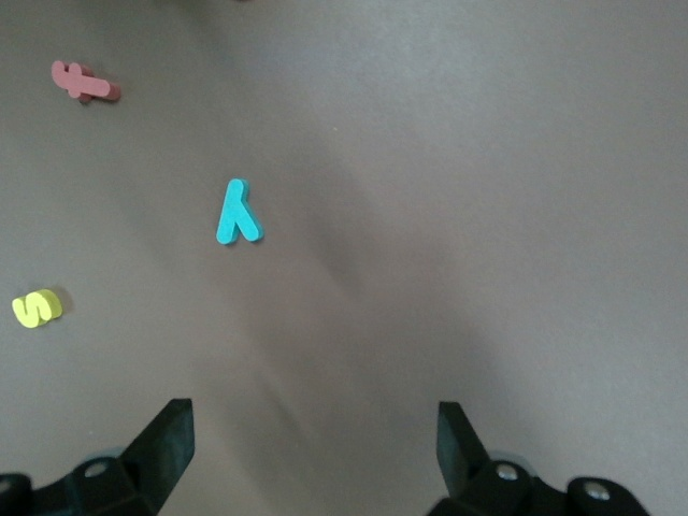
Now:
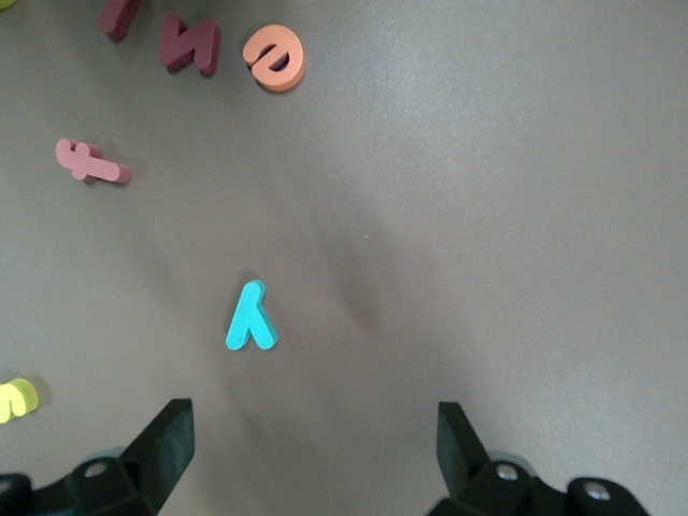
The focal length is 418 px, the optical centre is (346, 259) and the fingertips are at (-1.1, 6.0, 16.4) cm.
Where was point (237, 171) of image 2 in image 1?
[215, 79]
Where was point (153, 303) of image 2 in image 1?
[150, 208]
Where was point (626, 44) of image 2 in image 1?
out of view
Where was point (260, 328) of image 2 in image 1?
[246, 222]
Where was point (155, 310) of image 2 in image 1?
[153, 214]
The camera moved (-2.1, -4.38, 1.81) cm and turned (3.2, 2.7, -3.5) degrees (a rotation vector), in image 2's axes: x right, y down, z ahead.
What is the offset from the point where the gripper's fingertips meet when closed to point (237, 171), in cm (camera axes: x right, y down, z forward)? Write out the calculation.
Match in image 1: (215, 79)
Lens distortion: small
Without the rotation = (215, 79) rotated by (-3.2, -2.7, 3.5) degrees = (207, 95)
Shift in y = 95 - 171 = -76 px
Pixels from centre = 95 - 259 = -164 px
Depth = (focal length * move down - pixels from centre * move ahead) / shift = (418 * (-4.38) - (-164) * 1.81) / (-76) = (-1830.84 - (-296.84)) / (-76) = -1534 / (-76) = 20.2 cm
Right of the camera = (x - centre x) * depth / focal length = (237 - 346) * 20.2 / 418 = -5.3 cm
Down from the camera = (y - centre y) * depth / focal length = (171 - 259) * 20.2 / 418 = -4.3 cm
From the fingertips = (right, down, depth) - fingertips = (-5.3, -4.3, 20.2) - (-1.1, 6.0, 16.4) = (-4.2, -10.3, 3.8) cm
If I closed now, would that point be between the fingertips? no
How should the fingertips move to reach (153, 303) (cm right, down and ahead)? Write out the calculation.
Match in image 1: (150, 208)
Lens distortion: small
Without the rotation = (150, 208) rotated by (-3.2, -2.7, 3.5) degrees = (130, 218)
Shift in y = 218 - 303 = -85 px
Pixels from centre = 218 - 259 = -41 px
Depth = (focal length * move down - pixels from centre * move ahead) / shift = (418 * (-4.38) - (-41) * 1.81) / (-85) = (-1830.84 - (-74.21)) / (-85) = -1756.63 / (-85) = 20.7 cm
Right of the camera = (x - centre x) * depth / focal length = (153 - 346) * 20.7 / 418 = -9.6 cm
Down from the camera = (y - centre y) * depth / focal length = (303 - 259) * 20.7 / 418 = 2.2 cm
From the fingertips = (right, down, depth) - fingertips = (-9.6, 2.2, 20.7) - (-1.1, 6.0, 16.4) = (-8.5, -3.8, 4.3) cm
If I closed now, would that point be between the fingertips? no
